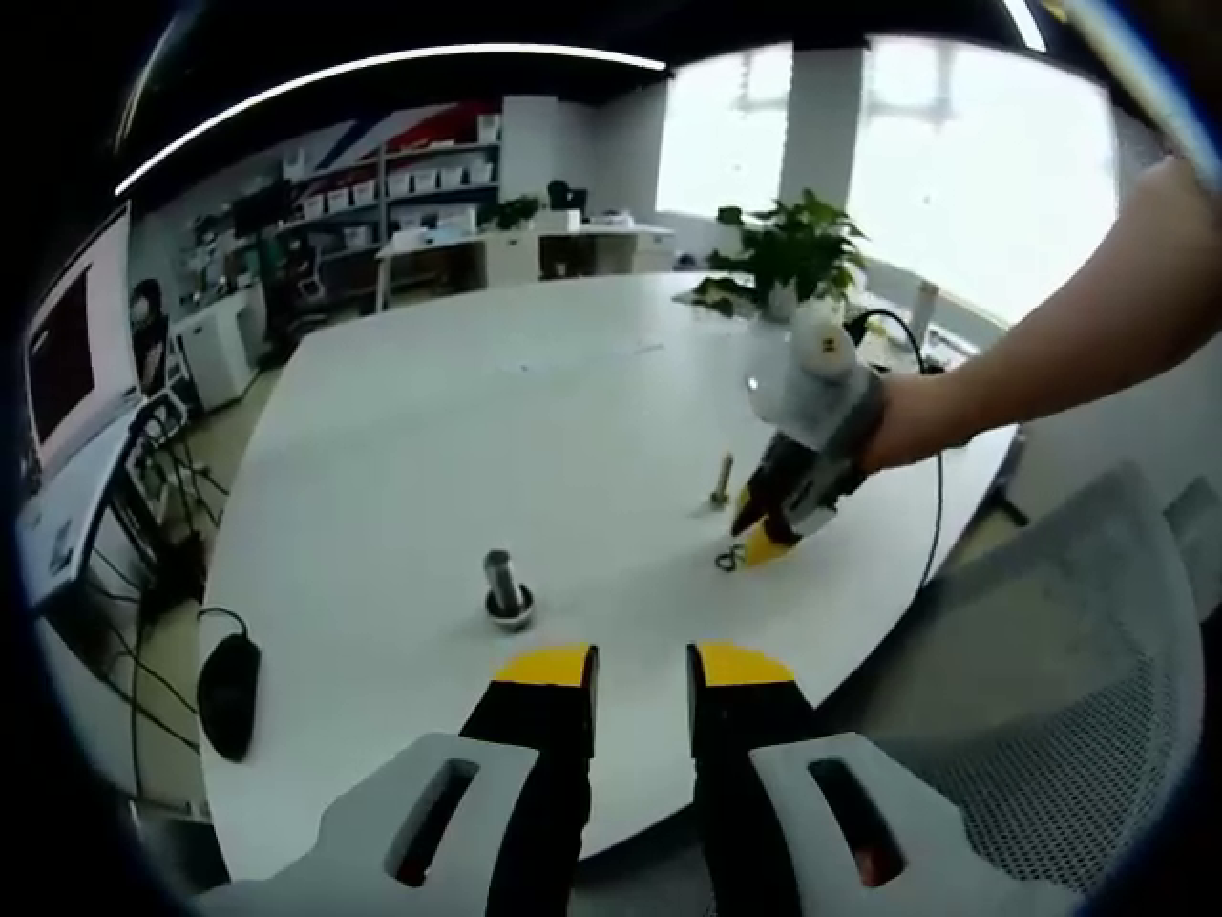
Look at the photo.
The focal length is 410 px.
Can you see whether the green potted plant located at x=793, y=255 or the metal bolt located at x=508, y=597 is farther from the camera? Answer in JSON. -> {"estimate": "green potted plant"}
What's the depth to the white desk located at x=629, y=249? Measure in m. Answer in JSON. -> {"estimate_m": 2.976}
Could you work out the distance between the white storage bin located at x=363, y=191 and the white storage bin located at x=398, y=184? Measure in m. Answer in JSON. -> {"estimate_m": 0.443}
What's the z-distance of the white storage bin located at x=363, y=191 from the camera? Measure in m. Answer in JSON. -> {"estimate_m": 3.090}
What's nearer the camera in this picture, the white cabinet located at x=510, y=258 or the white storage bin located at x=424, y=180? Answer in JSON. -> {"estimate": "white cabinet"}
